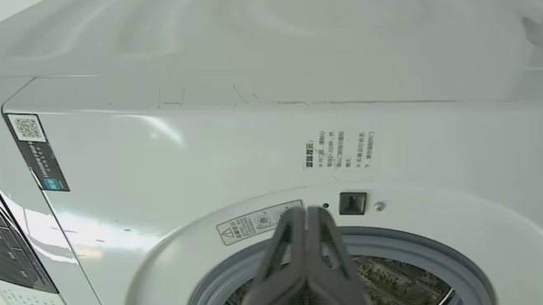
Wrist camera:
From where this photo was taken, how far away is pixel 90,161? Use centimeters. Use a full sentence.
The distance from the camera to pixel 90,161 is 30.2 cm.
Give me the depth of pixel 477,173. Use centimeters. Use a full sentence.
The z-distance from the camera to pixel 477,173 is 28.6 cm.
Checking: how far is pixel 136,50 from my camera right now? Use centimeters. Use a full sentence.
Seen from the camera, pixel 136,50 lies at a depth of 36.5 cm.
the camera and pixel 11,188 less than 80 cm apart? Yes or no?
Yes
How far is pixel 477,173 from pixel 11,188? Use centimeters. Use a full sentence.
The distance from pixel 477,173 to pixel 11,188 is 35.7 cm.
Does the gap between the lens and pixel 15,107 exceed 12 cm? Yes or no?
Yes
